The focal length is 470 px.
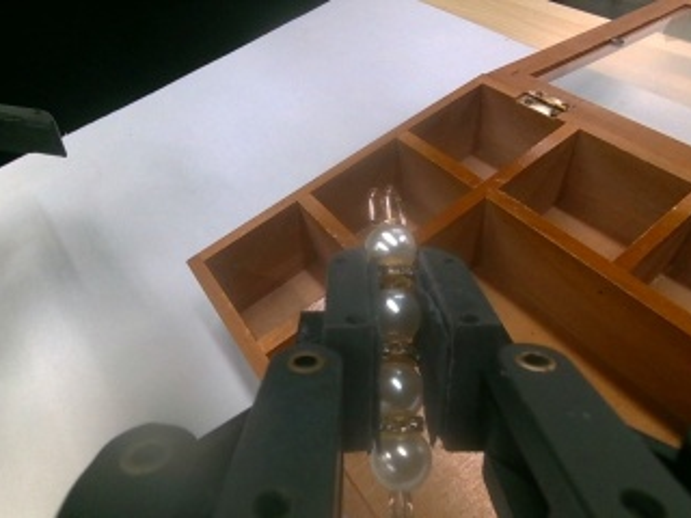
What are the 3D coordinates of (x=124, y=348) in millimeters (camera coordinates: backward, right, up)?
(-258, -121, -49)

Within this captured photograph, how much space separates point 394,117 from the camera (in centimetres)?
33.7

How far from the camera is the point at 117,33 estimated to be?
452 mm

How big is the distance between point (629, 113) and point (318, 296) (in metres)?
0.224

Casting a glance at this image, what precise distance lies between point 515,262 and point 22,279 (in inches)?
11.95

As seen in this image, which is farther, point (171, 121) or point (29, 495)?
point (171, 121)

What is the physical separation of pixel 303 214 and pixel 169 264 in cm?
10.8

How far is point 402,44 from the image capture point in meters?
0.396

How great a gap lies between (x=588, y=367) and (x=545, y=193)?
92mm

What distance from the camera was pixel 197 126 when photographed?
37.9cm

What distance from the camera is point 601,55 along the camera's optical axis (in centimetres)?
28.3

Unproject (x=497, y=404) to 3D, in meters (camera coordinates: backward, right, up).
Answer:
(-0.068, 0.022, -0.021)

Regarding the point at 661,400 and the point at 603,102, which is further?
the point at 603,102

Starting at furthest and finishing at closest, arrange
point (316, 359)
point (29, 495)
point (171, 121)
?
1. point (171, 121)
2. point (29, 495)
3. point (316, 359)

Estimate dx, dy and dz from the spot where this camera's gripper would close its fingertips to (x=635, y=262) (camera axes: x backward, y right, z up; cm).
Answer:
(-6.3, 10.0, 0.5)

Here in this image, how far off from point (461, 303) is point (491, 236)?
151 mm

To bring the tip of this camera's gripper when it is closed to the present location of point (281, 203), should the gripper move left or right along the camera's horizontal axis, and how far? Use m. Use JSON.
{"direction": "left", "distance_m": 0.041}

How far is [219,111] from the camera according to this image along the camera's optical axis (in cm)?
38.7

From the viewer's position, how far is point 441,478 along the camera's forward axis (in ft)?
0.604

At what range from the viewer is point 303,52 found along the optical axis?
0.420 meters

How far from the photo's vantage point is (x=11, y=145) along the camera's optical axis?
247 millimetres

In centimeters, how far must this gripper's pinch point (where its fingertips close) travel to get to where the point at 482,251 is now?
13.3

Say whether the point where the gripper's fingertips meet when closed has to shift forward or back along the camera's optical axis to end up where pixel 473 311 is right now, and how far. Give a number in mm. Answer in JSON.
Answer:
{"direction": "back", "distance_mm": 37}

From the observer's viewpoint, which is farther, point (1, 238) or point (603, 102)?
point (1, 238)

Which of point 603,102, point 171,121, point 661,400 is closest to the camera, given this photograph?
point 661,400

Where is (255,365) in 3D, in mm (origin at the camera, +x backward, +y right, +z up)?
(-178, -34, -40)
